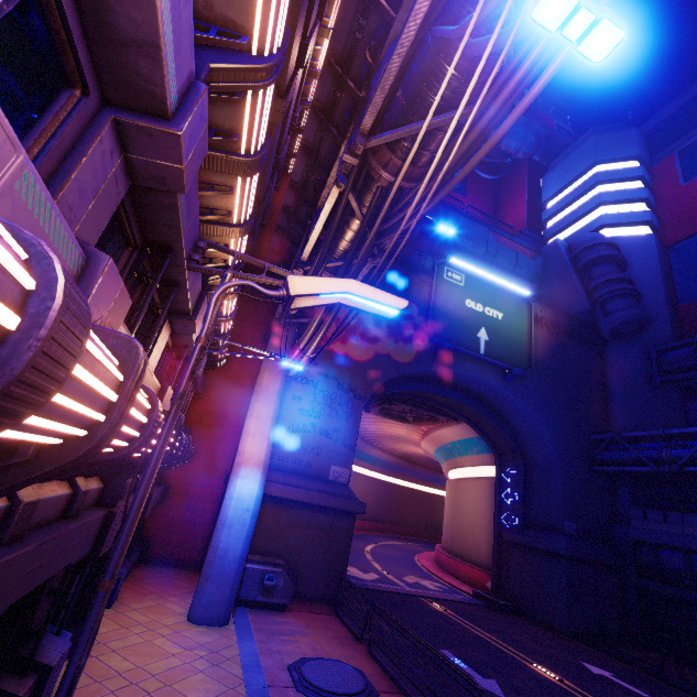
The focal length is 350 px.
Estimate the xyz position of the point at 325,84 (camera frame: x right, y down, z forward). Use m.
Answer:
(-0.69, -7.93, 10.56)

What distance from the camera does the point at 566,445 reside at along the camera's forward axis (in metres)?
22.0

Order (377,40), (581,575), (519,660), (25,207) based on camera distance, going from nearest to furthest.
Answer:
(25,207), (377,40), (519,660), (581,575)

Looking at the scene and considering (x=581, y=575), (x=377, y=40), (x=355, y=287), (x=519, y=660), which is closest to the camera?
(x=355, y=287)

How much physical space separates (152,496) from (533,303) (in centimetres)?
2426

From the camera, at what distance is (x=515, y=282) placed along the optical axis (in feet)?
91.3

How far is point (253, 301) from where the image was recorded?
1958 cm

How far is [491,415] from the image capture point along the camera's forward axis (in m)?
23.8

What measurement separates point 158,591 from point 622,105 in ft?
277

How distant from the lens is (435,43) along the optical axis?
5.87 meters

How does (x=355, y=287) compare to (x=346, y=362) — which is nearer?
(x=355, y=287)

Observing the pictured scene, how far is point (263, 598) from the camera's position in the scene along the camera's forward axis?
12.0m

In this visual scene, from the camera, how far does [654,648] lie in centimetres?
1794

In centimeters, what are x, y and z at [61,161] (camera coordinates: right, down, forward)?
(-240, -156, 294)

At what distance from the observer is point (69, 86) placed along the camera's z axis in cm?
297

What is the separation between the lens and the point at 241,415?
1758cm

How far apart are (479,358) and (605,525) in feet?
41.5

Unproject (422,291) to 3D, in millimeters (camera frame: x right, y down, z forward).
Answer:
(4501, -3497, 21471)

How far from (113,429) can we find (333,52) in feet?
36.9

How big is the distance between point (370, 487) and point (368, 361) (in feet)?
137

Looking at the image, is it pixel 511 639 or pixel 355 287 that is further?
pixel 511 639

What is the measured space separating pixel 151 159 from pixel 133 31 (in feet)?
3.83

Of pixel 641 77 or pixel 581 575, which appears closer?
pixel 581 575
